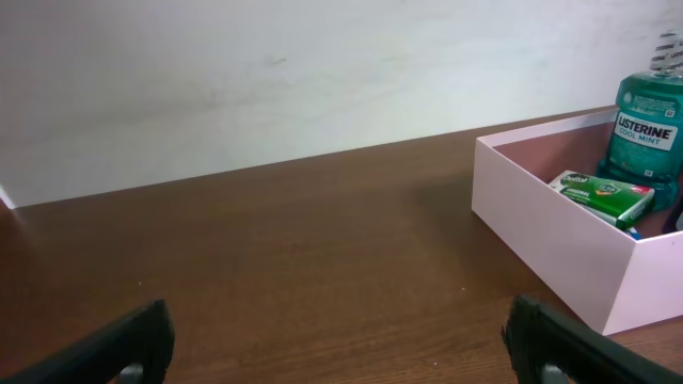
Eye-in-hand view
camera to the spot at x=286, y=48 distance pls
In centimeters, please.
54.3 cm

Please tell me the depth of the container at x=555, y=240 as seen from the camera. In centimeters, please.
28.8 cm

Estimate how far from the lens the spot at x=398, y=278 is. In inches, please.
13.3 in

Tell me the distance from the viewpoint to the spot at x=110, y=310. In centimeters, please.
35.3 cm

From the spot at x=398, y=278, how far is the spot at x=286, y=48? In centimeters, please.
39.9 cm

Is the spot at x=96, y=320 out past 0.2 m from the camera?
Yes

